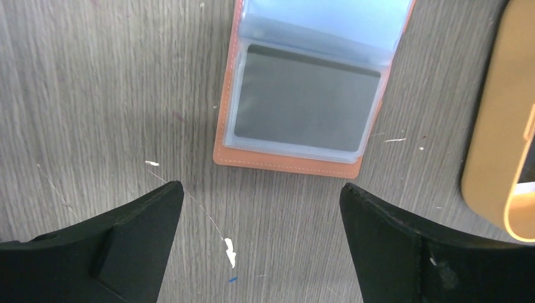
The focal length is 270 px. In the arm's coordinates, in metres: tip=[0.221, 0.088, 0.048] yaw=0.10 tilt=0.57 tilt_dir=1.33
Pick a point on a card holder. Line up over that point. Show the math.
Card holder: at (313, 50)
Spot straight below the gripper: (249, 167)
Error right in the image: about 0.038 m
Error up in the image: about 0.072 m
Image right, in the arm's axes = (cos(yaw), sin(yaw)) = (cos(0.10), sin(0.10)) = (0.995, 0.100)
Image up, in the arm's axes = (-sin(yaw), cos(yaw)) = (-0.100, 0.995)
Move = error right * image right + error up * image up = 0.038 * (0.995, 0.100) + 0.072 * (-0.100, 0.995) = (0.031, 0.075) m
Target = tip + move = (0.221, 0.088) + (0.031, 0.075) = (0.252, 0.163) m
Distance to move = sqrt(0.031^2 + 0.075^2) = 0.081 m
Lined up before moving (within 0.02 m)? 0.081 >= 0.02, so no
